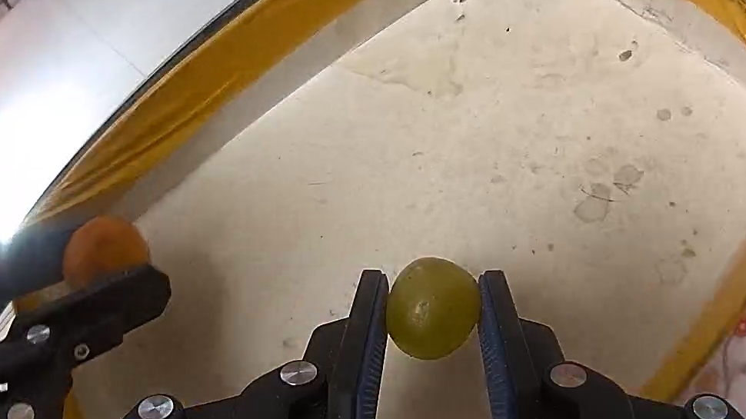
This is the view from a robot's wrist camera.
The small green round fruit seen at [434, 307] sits 10.9 centimeters from the camera.
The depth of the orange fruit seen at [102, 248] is 12.2 centimeters.
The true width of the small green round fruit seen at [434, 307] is 2.3 centimeters.
